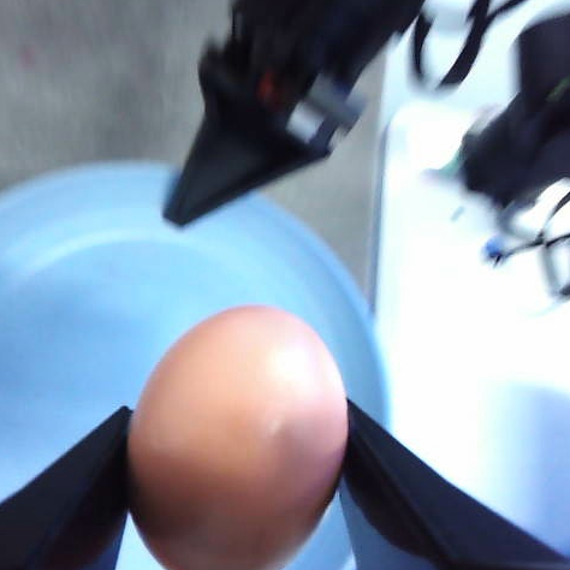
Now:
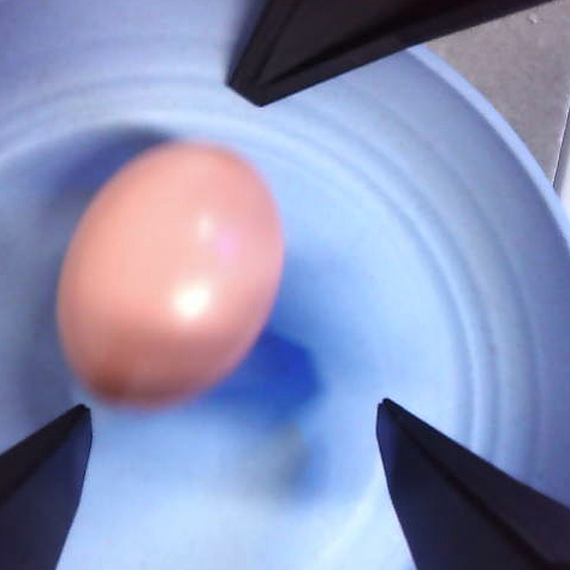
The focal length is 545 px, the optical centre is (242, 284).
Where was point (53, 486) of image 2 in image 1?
on the gripper
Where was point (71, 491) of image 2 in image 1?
on the gripper
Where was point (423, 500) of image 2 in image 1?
on the gripper
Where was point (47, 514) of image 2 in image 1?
on the gripper
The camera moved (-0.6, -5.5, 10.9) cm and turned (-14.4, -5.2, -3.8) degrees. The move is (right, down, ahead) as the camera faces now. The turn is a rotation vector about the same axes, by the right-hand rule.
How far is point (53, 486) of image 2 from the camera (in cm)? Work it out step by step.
Match in image 1: it moves with the camera, so can't triangulate
Depth: about 10.2 cm
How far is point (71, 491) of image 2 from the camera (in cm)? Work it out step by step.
Match in image 1: it moves with the camera, so can't triangulate
Depth: about 11.1 cm
